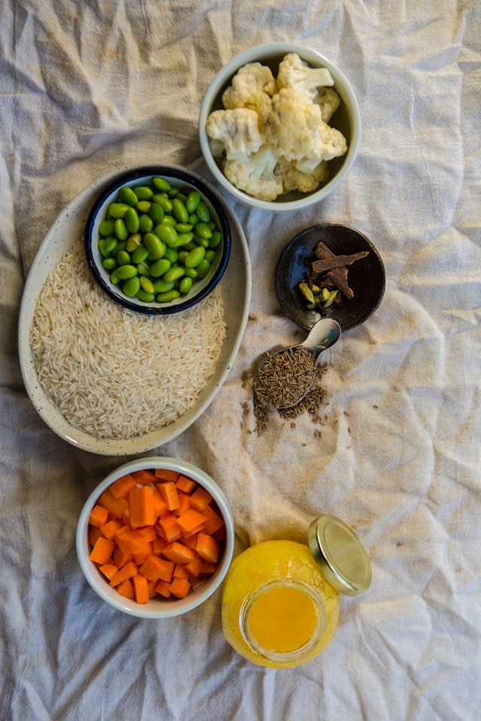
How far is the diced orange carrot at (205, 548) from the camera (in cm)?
48.0
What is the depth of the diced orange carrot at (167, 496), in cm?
47.5
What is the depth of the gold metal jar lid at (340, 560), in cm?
48.0
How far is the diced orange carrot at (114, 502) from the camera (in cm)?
47.9
